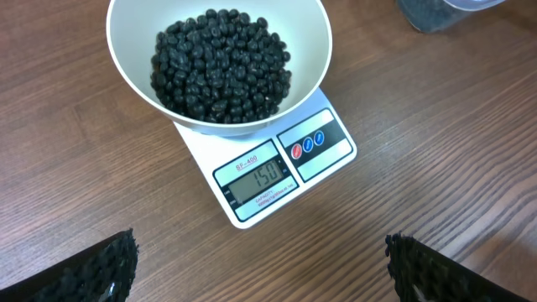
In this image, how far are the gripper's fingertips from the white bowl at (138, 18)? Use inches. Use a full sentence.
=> The gap between the jaw tips and the white bowl is about 9 inches.
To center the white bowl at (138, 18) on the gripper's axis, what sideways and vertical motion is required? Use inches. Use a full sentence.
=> Aligning the claw with the white bowl at (138, 18) in the gripper's frame takes 4 inches to the left and 3 inches up.
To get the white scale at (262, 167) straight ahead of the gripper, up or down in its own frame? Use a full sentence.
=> In the gripper's own frame, the vertical direction toward the white scale at (262, 167) is down.
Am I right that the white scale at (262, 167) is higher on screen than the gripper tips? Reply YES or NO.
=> YES.
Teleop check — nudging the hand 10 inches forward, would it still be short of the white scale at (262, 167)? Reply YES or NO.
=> NO
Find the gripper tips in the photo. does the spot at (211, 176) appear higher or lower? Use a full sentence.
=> The spot at (211, 176) is higher in the photo.
